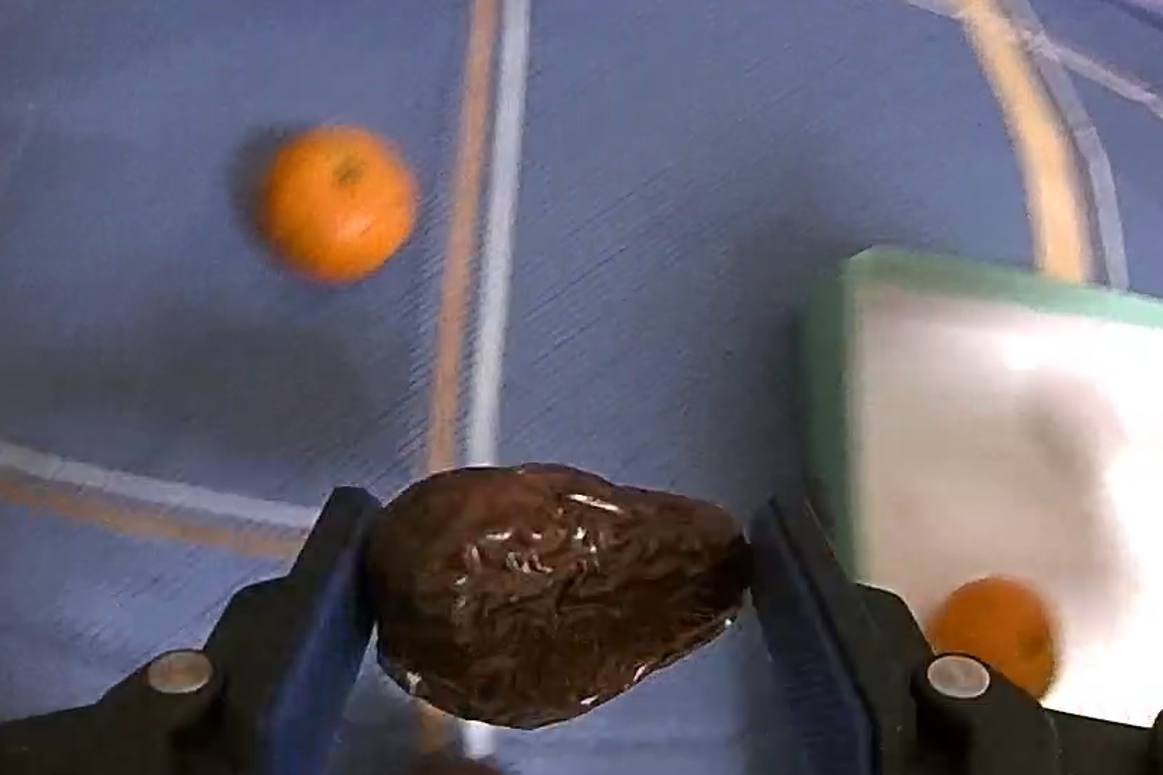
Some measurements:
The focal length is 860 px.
the dark wrinkled avocado at column 531, row 593 or the orange at column 336, row 201 in front: The dark wrinkled avocado.
the orange at column 336, row 201 grasp width: 3.6 centimetres.
